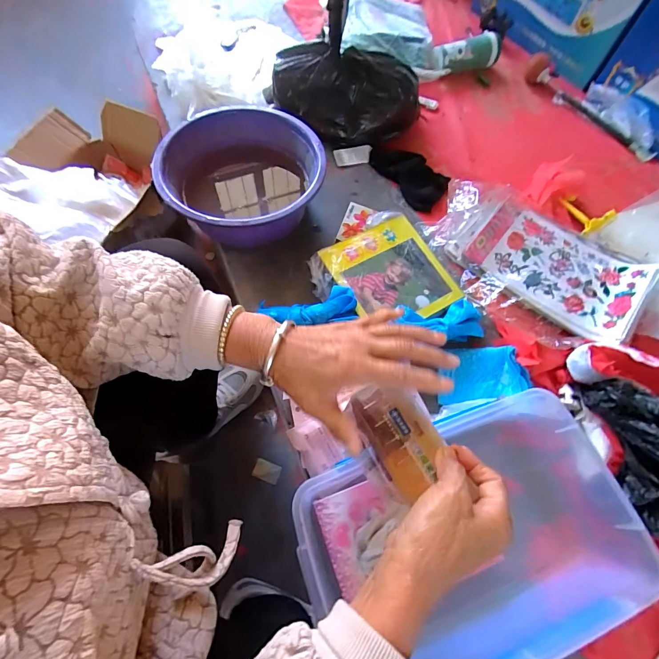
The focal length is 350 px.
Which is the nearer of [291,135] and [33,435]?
[33,435]

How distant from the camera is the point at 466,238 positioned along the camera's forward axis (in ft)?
2.30

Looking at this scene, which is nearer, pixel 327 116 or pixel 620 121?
pixel 327 116

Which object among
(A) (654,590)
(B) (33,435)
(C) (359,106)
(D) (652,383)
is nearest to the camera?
(B) (33,435)

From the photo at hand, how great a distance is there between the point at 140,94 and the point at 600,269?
125.0 cm

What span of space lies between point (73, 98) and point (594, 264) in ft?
5.08

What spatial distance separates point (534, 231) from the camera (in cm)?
69.2

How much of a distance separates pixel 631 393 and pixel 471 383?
0.20 meters

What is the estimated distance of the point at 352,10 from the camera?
3.763ft

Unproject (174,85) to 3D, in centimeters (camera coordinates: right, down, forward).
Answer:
(-32.0, -50.5, 73.0)

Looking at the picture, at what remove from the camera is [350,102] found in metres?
0.78

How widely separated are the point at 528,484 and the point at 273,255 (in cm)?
55.2

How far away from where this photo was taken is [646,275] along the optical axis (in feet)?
2.03

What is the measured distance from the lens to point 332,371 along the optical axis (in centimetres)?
27.5

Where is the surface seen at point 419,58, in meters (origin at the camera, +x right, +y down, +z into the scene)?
(0.268, -0.806, 1.050)

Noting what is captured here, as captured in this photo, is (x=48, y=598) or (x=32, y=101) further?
(x=32, y=101)

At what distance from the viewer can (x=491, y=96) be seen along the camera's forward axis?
1007 millimetres

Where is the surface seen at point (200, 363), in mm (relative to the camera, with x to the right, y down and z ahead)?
(-111, 29, 304)

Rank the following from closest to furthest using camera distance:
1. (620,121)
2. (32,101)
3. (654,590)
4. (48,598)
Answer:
(48,598) → (654,590) → (620,121) → (32,101)

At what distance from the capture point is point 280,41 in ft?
3.29

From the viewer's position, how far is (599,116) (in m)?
0.96

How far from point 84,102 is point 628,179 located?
5.267 ft

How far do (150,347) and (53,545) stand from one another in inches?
5.30
